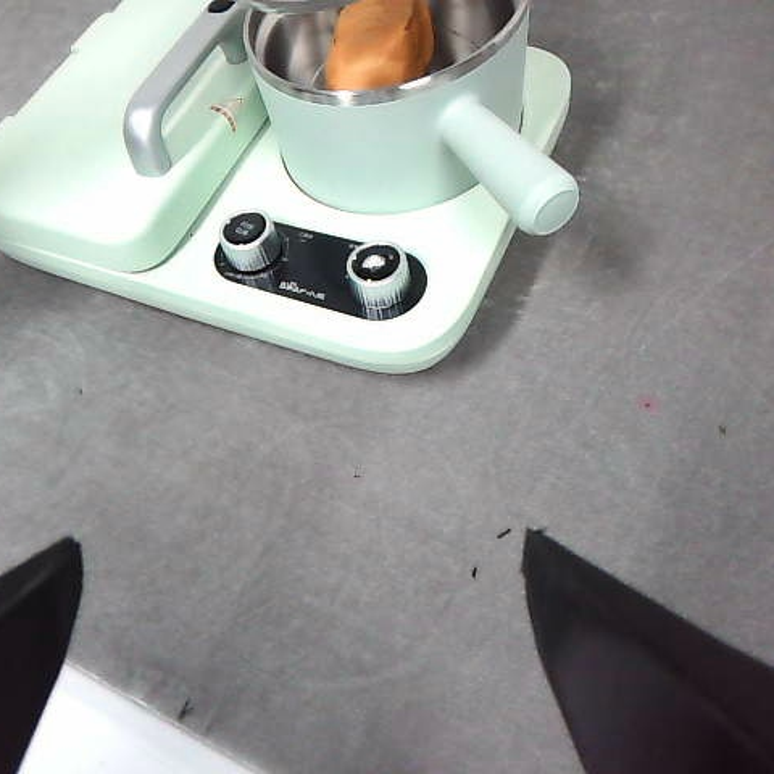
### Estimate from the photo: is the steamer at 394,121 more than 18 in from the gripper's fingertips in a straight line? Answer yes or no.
No

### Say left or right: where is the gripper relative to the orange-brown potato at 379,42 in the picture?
left

